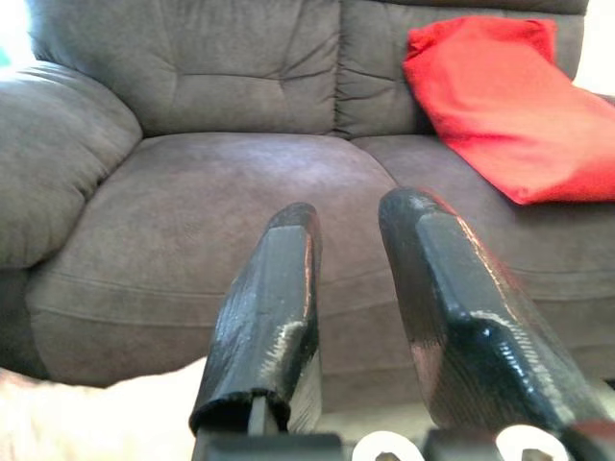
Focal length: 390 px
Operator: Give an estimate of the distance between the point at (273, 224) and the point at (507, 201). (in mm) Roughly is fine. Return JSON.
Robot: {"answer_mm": 609}
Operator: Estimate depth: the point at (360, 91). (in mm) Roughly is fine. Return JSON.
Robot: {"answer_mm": 914}
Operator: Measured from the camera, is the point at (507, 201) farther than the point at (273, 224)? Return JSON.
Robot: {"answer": true}
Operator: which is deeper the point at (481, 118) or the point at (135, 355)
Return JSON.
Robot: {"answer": "point at (481, 118)"}
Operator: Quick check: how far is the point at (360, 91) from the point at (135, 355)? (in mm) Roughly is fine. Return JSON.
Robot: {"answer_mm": 738}
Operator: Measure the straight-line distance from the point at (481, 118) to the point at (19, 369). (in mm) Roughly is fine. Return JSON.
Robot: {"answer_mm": 809}
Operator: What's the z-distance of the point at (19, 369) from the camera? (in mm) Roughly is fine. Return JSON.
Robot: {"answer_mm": 453}
